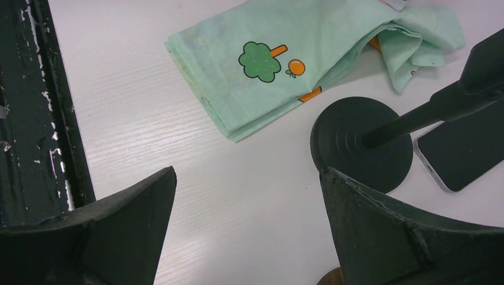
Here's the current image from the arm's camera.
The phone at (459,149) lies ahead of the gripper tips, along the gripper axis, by 0.096m.
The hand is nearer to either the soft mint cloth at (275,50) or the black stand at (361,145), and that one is the black stand.
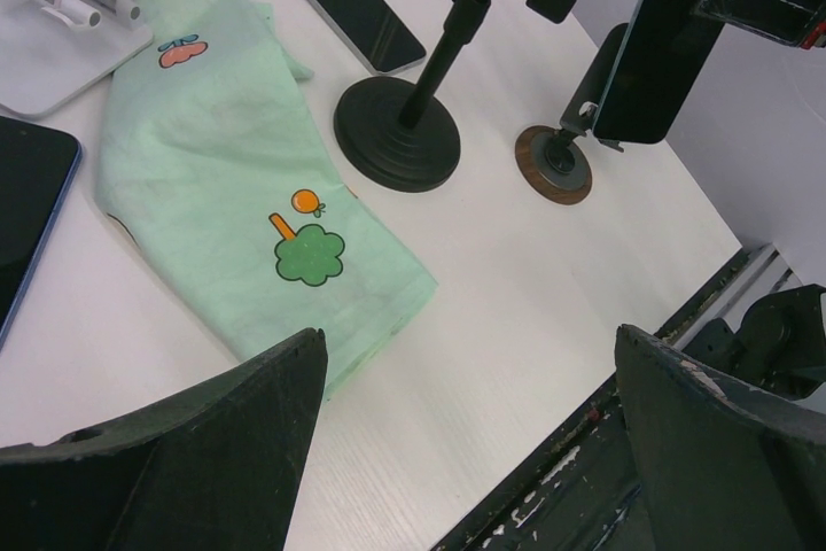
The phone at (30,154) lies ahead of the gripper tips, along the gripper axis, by 0.159m.
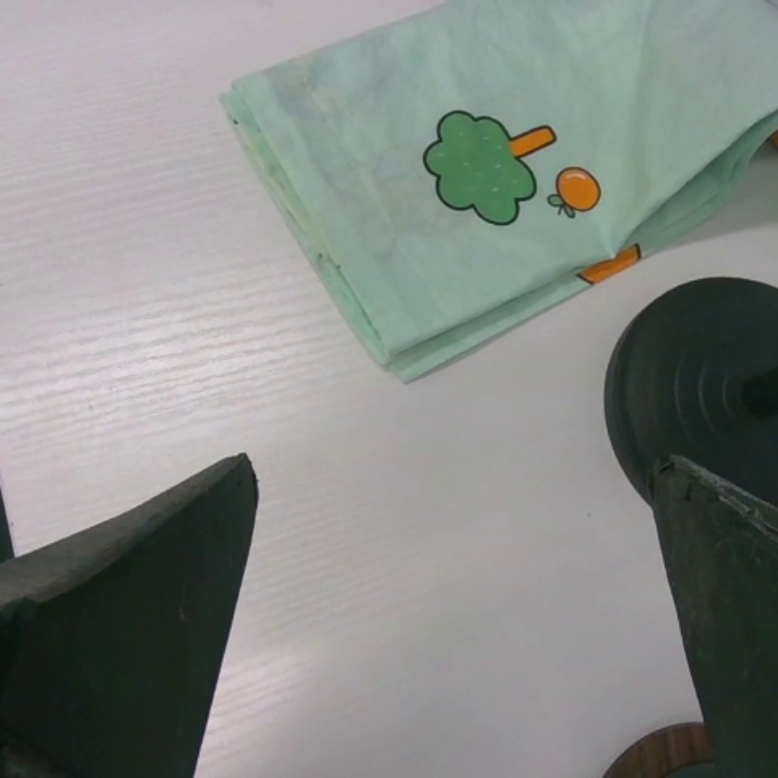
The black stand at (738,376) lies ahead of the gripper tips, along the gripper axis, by 0.101m.
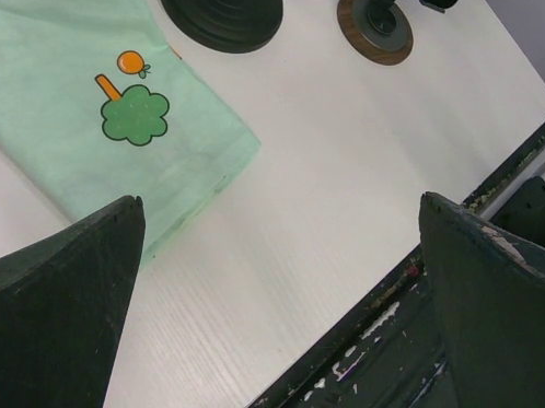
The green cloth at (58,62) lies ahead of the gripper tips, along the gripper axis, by 0.170m.
